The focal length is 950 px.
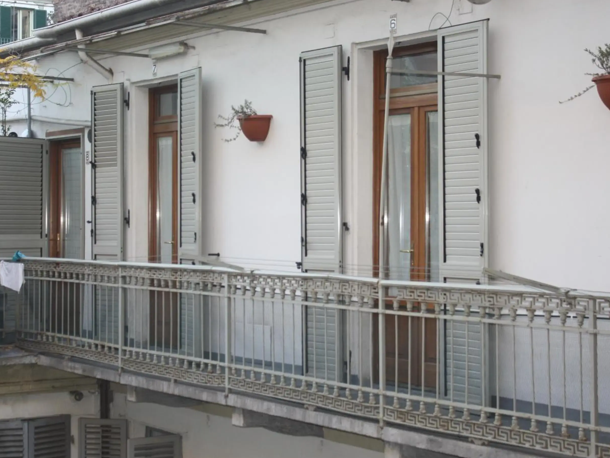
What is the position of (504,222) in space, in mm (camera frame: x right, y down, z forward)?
(1657, -57, 7940)

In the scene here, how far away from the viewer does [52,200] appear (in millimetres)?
13855

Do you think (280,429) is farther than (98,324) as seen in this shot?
No

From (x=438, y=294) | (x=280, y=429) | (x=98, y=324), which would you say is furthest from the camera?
(x=98, y=324)

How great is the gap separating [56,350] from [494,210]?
556cm

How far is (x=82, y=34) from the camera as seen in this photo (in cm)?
1282

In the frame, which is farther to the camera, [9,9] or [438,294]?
[9,9]

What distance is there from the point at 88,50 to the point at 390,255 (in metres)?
5.33

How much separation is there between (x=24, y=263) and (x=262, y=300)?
429 cm

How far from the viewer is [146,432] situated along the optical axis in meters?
11.9

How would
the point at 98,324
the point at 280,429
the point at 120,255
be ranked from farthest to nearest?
1. the point at 120,255
2. the point at 98,324
3. the point at 280,429

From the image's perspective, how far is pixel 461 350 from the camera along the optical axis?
25.3 feet

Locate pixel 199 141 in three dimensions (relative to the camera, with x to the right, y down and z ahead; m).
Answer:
(-1.20, -0.99, 10.73)

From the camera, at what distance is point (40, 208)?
44.0 ft

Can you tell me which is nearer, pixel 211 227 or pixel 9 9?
pixel 211 227

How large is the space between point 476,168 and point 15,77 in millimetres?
7452

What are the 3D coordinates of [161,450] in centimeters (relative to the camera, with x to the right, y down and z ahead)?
(-171, 264, 1130)

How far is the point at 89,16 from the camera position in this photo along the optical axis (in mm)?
12260

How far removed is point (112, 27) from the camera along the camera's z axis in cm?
1238

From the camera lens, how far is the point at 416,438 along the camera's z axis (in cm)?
691

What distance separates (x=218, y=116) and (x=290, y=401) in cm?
401

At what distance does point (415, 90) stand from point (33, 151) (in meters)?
6.68

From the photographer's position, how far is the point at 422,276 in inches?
343
